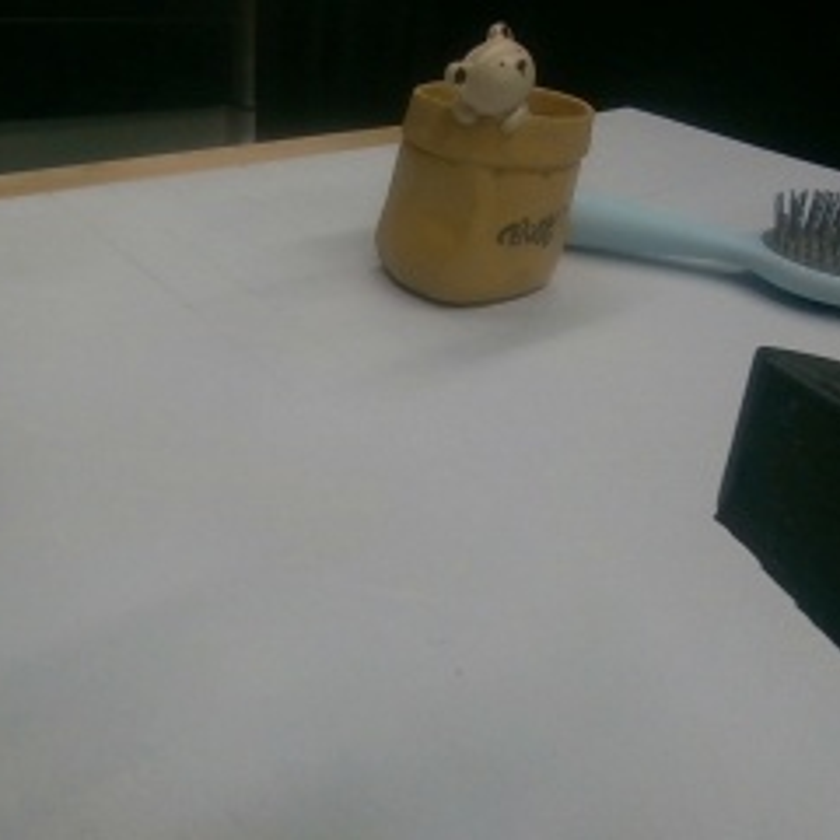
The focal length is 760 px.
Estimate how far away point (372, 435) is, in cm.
24.4
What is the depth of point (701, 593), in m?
0.20
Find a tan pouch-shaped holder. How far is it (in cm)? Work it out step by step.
Position in the image: (470, 236)
Edge pixels: (454, 302), (498, 125)
Size in pixels = sqrt((498 - 454)^2 + (302 - 125)^2) = 182 px
True size: about 7.0 cm
Depth = focal length * true size / size in pixels = 760 * 7.0 / 182 = 29.2 cm
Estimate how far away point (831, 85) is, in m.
0.72
